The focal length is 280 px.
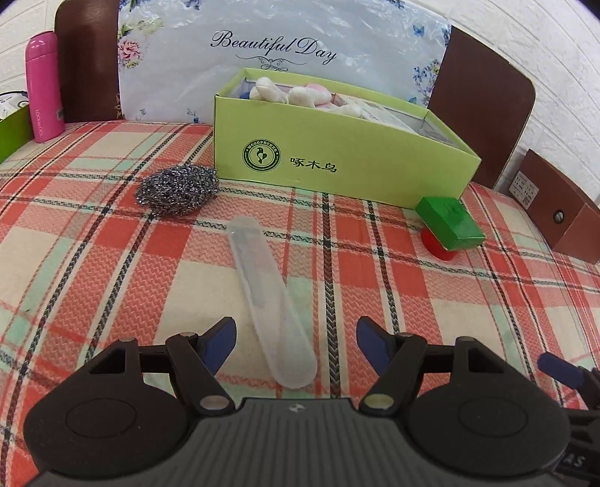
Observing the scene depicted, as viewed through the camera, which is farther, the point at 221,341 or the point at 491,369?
the point at 221,341

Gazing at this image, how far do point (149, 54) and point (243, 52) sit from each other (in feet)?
0.483

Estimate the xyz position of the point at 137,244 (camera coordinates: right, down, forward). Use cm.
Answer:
(-12.7, -0.7, 19.8)

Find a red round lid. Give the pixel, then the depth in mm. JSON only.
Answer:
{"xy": [439, 249], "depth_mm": 258}

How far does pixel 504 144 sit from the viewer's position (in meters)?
0.374

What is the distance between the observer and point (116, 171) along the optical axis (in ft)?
0.831

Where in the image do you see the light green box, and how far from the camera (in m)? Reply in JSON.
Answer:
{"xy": [338, 157], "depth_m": 0.255}

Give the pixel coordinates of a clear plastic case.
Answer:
(270,296)

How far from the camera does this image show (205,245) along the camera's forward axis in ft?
0.694

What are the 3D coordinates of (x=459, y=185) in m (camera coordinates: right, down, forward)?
(0.185, -0.077, 0.270)

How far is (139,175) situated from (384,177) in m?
0.257

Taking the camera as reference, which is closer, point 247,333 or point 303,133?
point 247,333

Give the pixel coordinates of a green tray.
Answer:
(13, 131)

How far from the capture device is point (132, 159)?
0.895 feet

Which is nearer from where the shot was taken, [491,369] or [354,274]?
[491,369]

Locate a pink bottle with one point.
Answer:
[43, 86]

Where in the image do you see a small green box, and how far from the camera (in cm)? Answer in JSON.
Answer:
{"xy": [450, 221], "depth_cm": 24.2}

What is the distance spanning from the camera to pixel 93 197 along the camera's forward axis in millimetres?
221

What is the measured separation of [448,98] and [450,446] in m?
0.459

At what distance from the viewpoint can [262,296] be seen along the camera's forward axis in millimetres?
191

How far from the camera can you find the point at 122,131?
12.71 inches

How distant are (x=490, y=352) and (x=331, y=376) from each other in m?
0.104

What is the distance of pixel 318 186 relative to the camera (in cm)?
28.2
